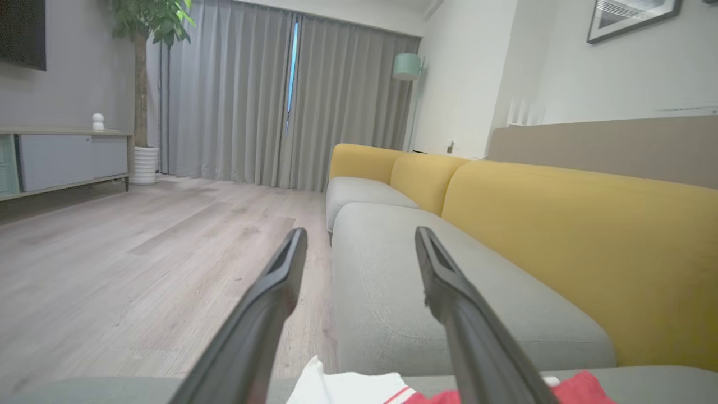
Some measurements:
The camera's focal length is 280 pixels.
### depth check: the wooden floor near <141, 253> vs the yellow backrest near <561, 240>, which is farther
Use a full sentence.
Out of the wooden floor near <141, 253> and the yellow backrest near <561, 240>, the one further from the camera is the wooden floor.

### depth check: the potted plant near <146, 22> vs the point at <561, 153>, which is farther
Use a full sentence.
Out of the potted plant near <146, 22> and the point at <561, 153>, the one further from the camera is the potted plant near <146, 22>.

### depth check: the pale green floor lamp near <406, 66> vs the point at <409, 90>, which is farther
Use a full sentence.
Out of the pale green floor lamp near <406, 66> and the point at <409, 90>, the one further from the camera is the point at <409, 90>.

